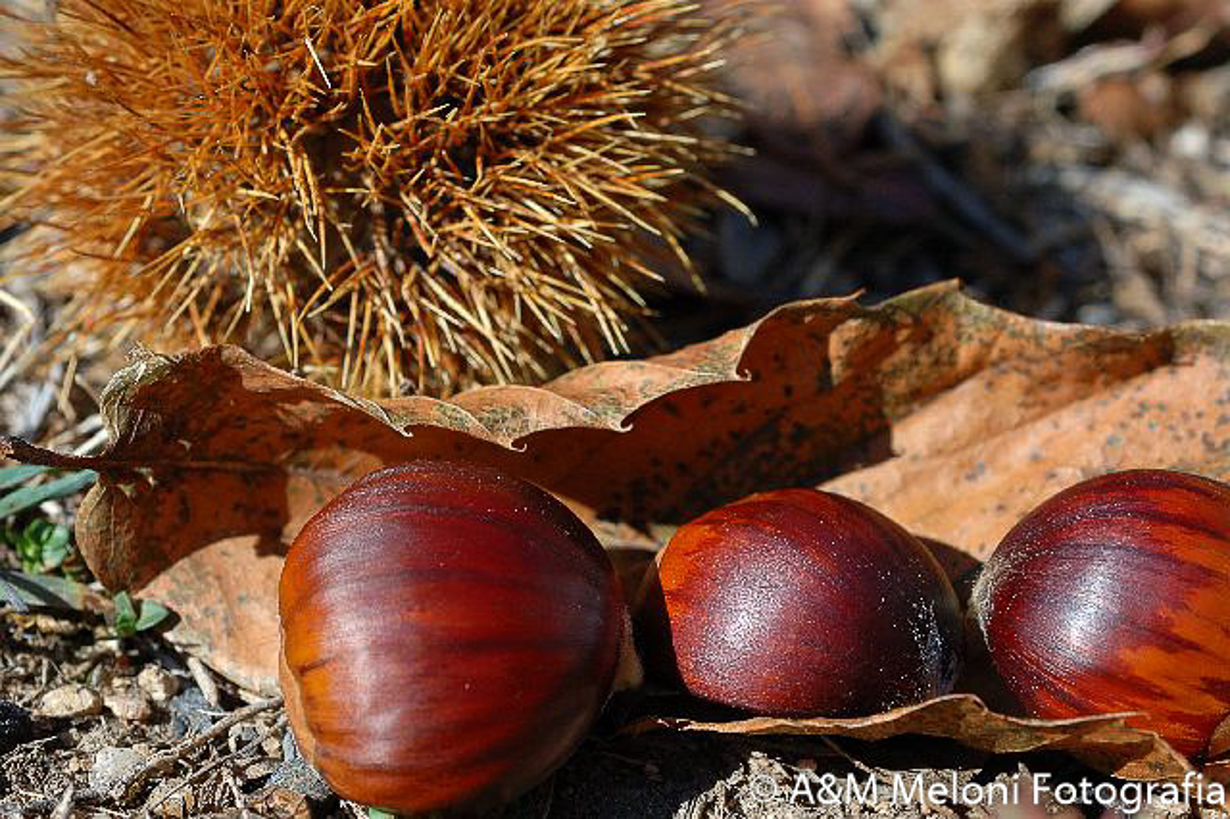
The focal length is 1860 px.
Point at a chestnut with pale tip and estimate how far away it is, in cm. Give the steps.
Pixel: (444, 639)
Edge pixels: (325, 777), (564, 508)
Span in pixels = sqrt((564 - 325)**2 + (777 - 508)**2) = 360 px
Physical span ~ 3.0 cm
Depth = focal length * physical span / span in pixels = 1860 * 3.0 / 360 = 15.5 cm
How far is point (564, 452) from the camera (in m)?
0.19
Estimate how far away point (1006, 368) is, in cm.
19.3
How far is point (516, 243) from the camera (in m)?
0.19
